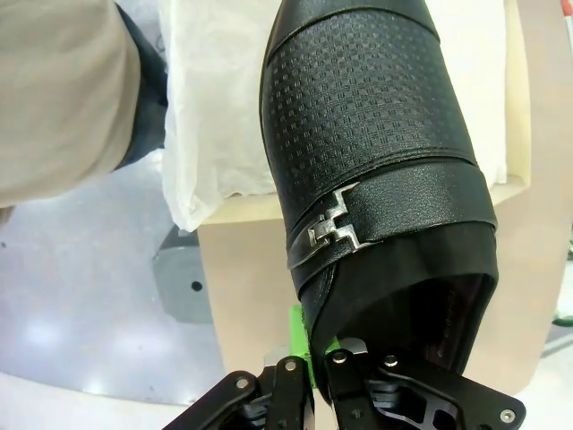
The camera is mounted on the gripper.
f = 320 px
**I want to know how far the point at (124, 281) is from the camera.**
1345 millimeters

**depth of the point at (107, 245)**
1297 millimeters

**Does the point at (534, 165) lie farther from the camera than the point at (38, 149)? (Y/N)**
Y

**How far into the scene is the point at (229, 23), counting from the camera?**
246 millimeters

